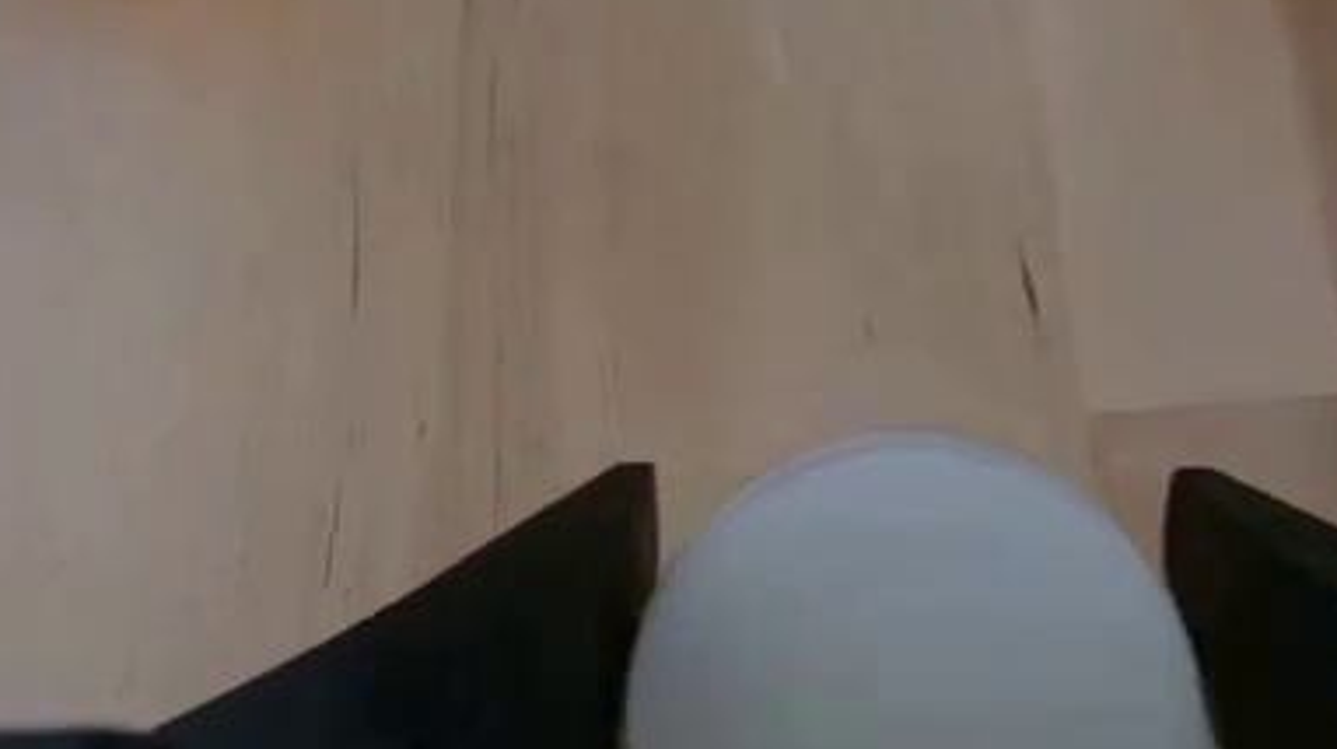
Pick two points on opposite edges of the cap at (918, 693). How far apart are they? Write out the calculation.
True span ~ 4.5 cm
Endpoints: (628, 693), (1198, 693)
Apparent span = 1198 - 628 = 570 px
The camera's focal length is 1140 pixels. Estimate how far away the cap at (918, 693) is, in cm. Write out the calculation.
Depth = focal length * true span / apparent span = 1140 * 4.5 / 570 = 9.0 cm
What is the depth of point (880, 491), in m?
0.092
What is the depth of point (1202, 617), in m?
0.098
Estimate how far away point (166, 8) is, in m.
0.187
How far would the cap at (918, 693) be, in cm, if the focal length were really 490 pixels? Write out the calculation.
Depth = focal length * true span / apparent span = 490 * 4.5 / 570 = 3.9 cm
